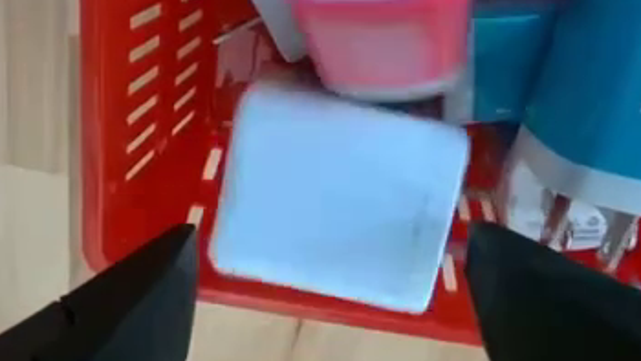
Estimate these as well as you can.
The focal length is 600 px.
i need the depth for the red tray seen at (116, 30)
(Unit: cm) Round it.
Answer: Around 11 centimetres
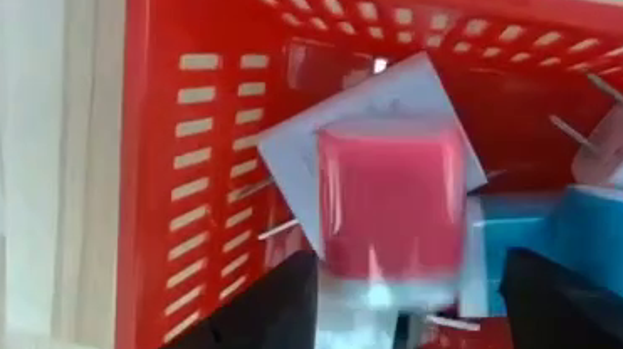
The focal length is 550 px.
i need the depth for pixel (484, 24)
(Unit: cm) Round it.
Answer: Around 10 centimetres
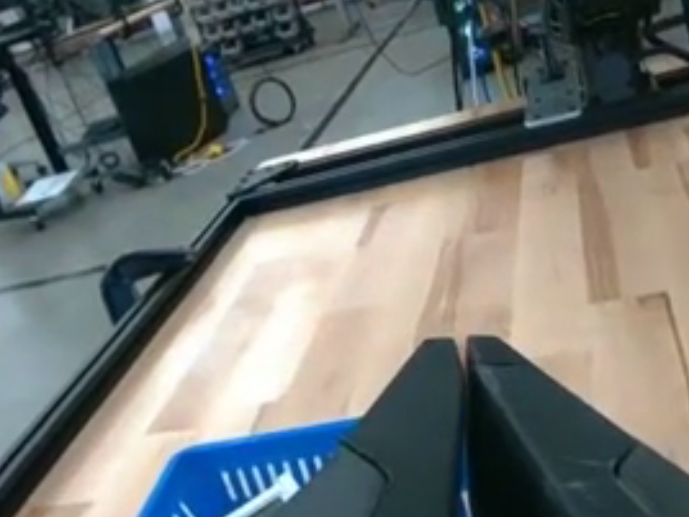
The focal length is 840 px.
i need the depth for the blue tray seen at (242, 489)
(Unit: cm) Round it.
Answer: Around 36 centimetres
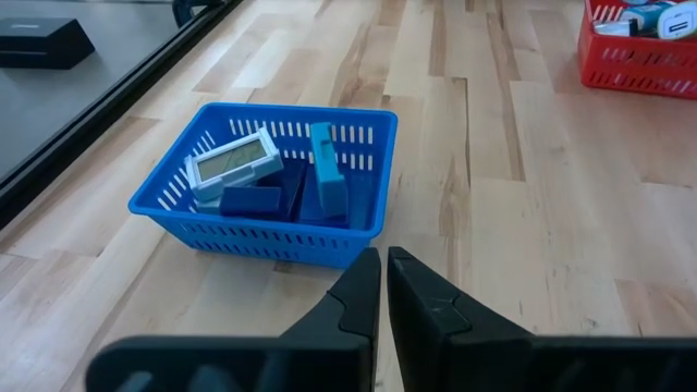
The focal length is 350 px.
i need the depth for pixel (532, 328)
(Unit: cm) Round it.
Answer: Around 21 centimetres
